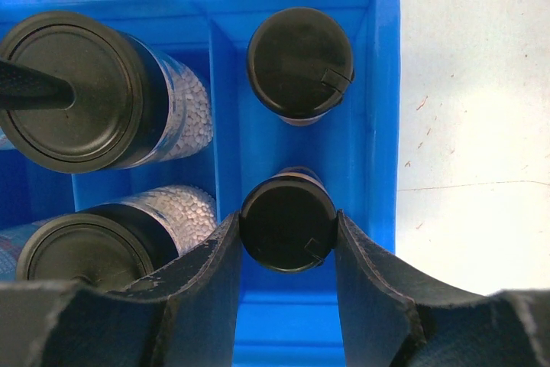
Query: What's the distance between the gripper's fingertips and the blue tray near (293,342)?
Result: It measures 0.070m.
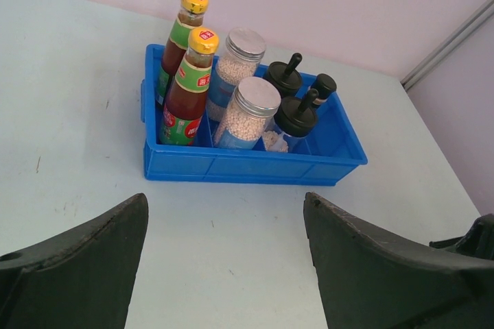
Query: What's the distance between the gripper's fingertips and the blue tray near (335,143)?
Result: It measures 0.433m.
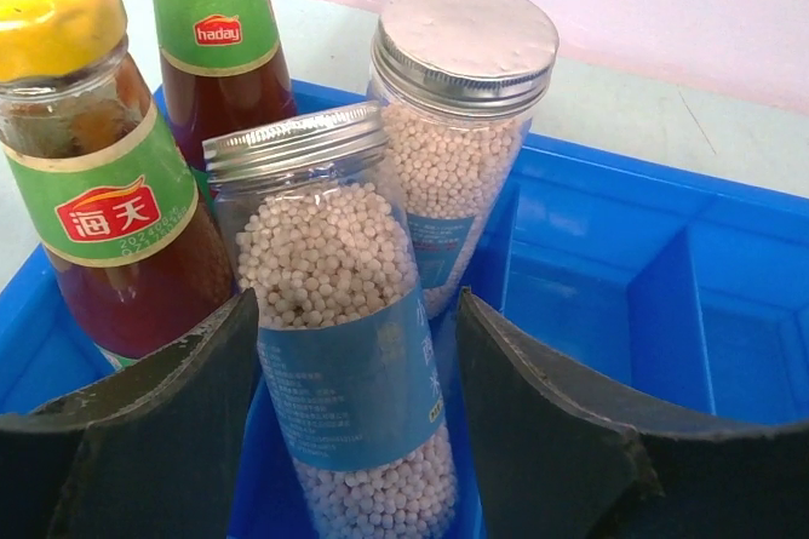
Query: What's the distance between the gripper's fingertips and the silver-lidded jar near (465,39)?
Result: It measures 0.088m.
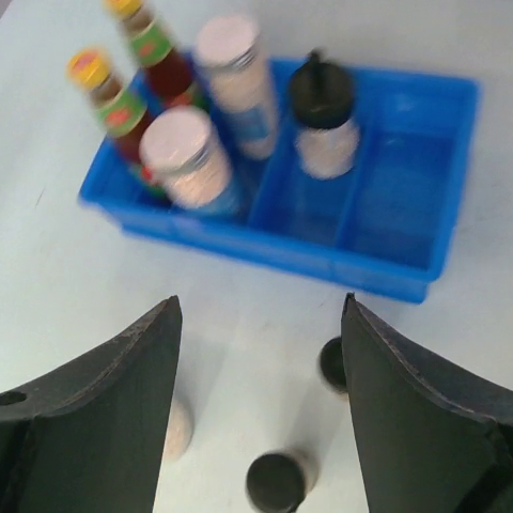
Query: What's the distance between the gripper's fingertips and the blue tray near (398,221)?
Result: It measures 0.345m.
